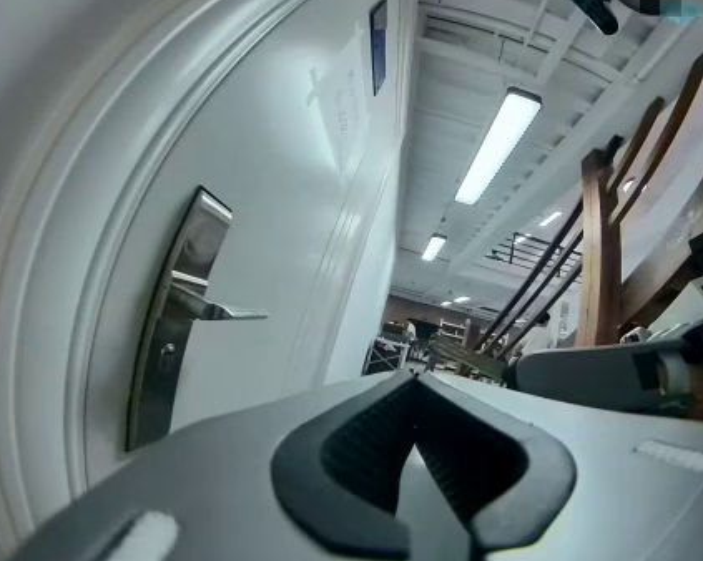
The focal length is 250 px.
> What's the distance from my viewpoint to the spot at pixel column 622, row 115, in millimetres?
739 millimetres.
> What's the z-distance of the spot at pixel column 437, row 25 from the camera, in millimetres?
1028 millimetres.
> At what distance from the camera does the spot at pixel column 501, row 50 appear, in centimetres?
98.3 centimetres.
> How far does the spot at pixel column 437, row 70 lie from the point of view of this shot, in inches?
52.8 inches.
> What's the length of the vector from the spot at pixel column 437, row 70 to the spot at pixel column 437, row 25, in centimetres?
33.9 centimetres.
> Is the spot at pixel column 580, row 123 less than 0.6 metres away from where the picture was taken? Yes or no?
No.
